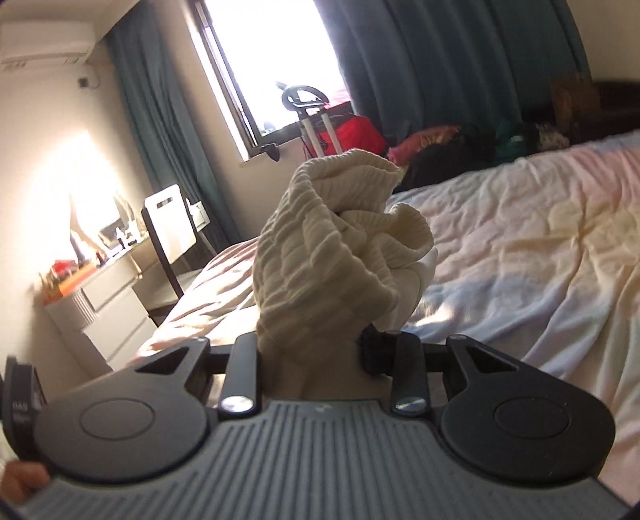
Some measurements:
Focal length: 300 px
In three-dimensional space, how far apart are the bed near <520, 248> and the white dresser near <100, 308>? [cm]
Roughly 140 centimetres in a straight line.
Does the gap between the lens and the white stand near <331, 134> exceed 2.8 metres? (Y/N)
N
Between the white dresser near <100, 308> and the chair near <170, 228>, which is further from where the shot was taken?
The chair lies farther out.
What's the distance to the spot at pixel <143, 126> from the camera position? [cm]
It's about 168 centimetres away.
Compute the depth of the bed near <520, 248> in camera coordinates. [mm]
I'd say 358 millimetres.
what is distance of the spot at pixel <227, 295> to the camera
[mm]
That's 563 millimetres.
